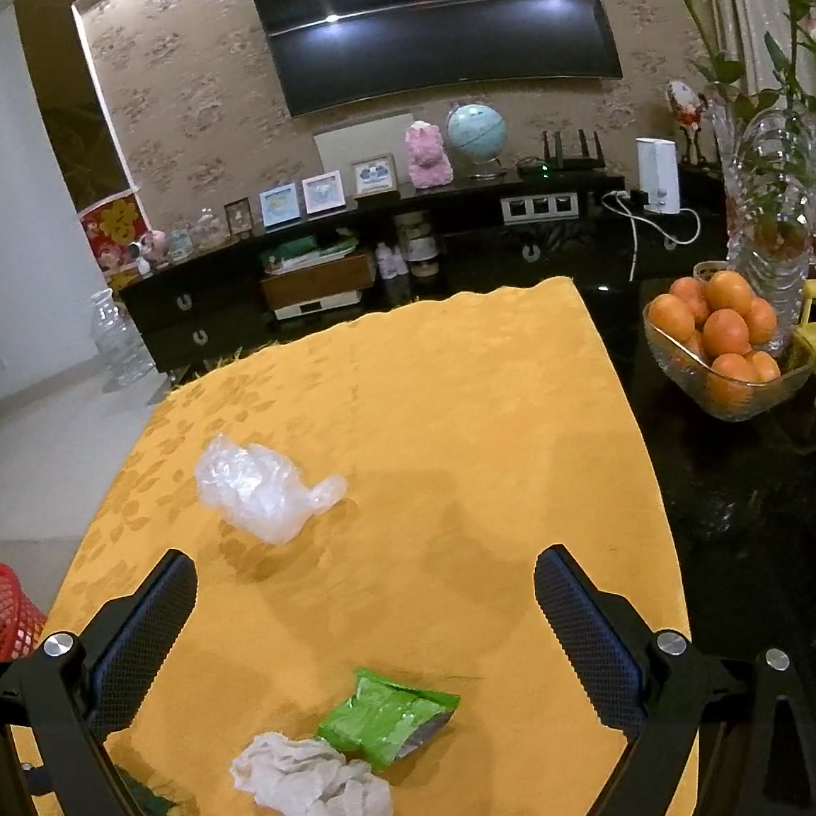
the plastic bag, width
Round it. 0.06 metres
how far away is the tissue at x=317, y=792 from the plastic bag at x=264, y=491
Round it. 0.20 metres
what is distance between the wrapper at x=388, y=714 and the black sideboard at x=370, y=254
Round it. 1.35 metres
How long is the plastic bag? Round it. 0.10 metres
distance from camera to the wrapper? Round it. 0.19 metres
